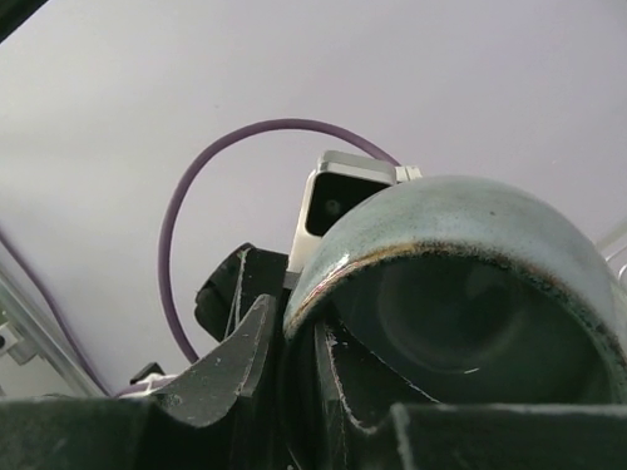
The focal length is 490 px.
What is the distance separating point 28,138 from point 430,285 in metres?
0.782

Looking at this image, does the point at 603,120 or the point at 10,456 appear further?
the point at 603,120

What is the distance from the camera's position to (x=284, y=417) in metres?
0.125

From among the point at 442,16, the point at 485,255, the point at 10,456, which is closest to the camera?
the point at 10,456

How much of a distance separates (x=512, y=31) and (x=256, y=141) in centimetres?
41.1

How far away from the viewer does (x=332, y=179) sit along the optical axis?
25.0 cm

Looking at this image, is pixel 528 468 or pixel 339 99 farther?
pixel 339 99

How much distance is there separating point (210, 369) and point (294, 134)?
678 millimetres

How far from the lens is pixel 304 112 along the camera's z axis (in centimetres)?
74.1

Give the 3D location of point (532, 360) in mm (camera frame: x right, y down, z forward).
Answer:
(68, 39, 151)

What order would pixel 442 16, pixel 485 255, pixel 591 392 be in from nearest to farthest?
1. pixel 485 255
2. pixel 591 392
3. pixel 442 16

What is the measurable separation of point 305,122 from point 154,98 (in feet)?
0.766

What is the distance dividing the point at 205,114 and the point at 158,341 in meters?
0.363

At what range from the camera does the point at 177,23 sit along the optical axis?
73.7 cm

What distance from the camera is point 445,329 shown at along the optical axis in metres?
0.169

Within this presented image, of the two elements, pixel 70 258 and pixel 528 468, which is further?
pixel 70 258

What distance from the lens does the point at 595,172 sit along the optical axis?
735 mm

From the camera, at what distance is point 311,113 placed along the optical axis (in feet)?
2.430

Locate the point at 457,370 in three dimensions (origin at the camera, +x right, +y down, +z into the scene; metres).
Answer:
(0.049, 0.046, 0.166)

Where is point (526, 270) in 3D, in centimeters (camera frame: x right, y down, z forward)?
(4.4, 0.7, 10.1)

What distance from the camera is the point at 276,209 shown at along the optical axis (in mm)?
752

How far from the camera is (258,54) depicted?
2.417 ft

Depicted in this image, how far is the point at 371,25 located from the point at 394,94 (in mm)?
107
